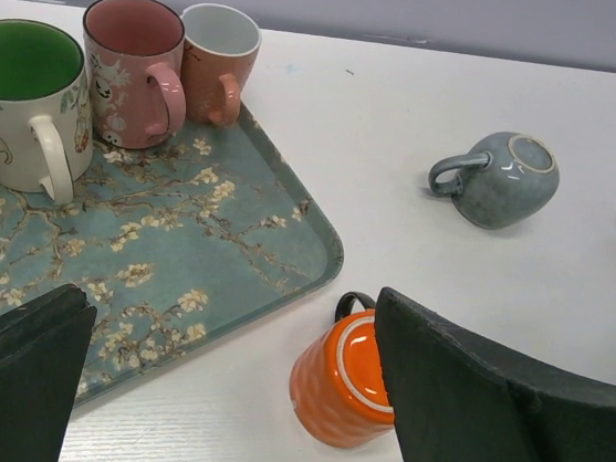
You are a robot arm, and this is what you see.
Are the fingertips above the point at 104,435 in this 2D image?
yes
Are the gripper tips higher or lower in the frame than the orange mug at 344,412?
higher
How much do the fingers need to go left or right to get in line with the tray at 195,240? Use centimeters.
left 4.4
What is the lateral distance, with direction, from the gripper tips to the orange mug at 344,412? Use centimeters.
right 7.3
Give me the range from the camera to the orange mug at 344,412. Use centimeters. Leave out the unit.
33.1
